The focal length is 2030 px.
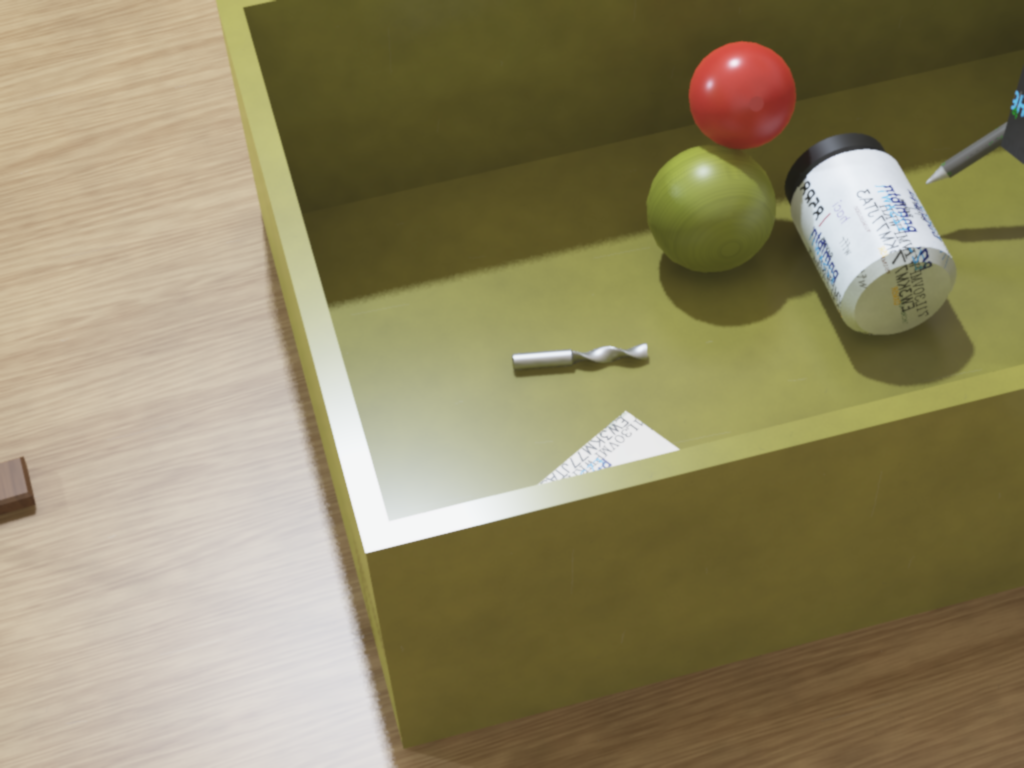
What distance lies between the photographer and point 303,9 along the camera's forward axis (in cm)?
115.2

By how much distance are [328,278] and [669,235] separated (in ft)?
0.69

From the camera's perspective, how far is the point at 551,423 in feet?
3.77

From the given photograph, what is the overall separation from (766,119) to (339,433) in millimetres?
360

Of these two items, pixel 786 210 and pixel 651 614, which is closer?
pixel 651 614

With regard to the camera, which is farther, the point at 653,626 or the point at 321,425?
the point at 321,425

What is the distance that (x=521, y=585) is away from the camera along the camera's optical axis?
943 millimetres

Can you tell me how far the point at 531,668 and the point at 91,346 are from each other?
373mm

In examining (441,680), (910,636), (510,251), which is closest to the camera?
(441,680)

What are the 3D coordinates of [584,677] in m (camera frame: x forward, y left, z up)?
(1.017, -0.036, -0.147)

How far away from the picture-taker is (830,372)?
1161 millimetres

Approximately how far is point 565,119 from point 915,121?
224 millimetres

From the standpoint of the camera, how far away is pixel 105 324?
122.2 centimetres

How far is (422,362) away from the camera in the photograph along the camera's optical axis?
1184 mm

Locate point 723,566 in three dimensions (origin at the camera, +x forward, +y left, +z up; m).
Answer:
(0.976, -0.101, -0.088)

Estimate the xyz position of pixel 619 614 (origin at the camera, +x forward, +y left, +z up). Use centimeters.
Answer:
(98.3, -5.2, -11.1)

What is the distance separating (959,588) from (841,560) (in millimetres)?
87

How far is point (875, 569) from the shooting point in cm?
101.4

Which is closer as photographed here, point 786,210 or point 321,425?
point 321,425

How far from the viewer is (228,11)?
113.8 cm

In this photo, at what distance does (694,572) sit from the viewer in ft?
3.19

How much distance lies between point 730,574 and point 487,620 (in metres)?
0.12

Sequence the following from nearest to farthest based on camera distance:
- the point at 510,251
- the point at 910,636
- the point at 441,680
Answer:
the point at 441,680 → the point at 910,636 → the point at 510,251
